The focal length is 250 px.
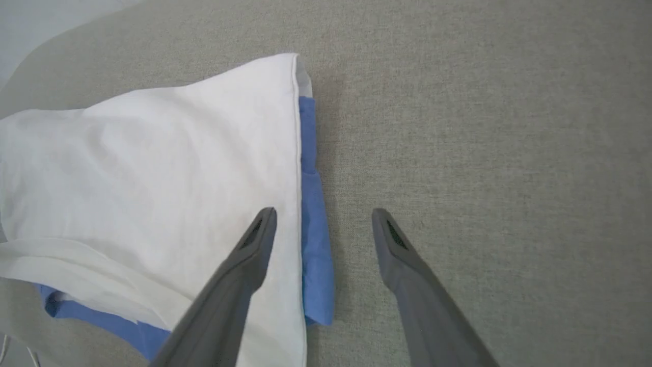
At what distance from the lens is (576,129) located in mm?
139

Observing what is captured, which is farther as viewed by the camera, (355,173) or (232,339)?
(355,173)

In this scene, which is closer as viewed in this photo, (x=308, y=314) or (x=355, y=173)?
(x=308, y=314)

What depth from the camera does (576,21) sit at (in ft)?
0.530

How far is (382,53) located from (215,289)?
191mm

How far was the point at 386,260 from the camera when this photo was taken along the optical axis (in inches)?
3.39

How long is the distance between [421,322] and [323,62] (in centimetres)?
19.2

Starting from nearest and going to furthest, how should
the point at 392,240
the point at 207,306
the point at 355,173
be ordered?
the point at 207,306, the point at 392,240, the point at 355,173

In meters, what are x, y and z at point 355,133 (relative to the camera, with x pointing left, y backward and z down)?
(-0.022, -0.173, -0.034)

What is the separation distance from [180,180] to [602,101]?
0.275m

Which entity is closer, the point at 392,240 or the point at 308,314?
the point at 392,240

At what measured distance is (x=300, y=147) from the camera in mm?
151

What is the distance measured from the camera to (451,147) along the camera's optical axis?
15.4 centimetres

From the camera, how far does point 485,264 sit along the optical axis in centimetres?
13.2

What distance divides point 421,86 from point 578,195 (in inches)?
4.32

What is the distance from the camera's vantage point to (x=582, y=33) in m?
0.157

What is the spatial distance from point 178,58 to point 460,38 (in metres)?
0.264

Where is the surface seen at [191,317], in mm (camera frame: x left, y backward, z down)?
(33, -61, 33)

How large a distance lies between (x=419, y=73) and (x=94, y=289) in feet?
0.925

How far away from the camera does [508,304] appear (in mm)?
125

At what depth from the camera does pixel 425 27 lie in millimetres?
189

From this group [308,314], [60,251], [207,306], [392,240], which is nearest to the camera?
[207,306]

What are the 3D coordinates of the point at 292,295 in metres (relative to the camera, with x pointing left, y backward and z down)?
(0.019, -0.145, 0.064)
